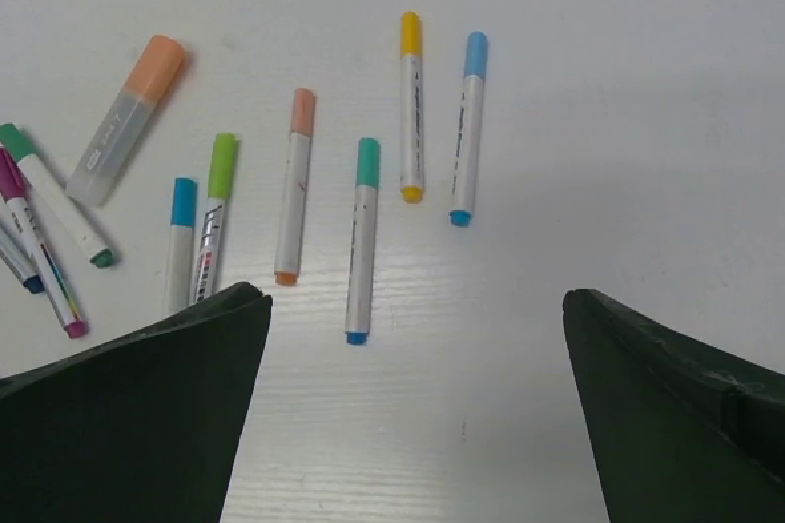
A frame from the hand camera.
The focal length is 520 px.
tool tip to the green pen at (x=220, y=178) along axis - 148 millimeters
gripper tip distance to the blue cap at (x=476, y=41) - 228 millimeters
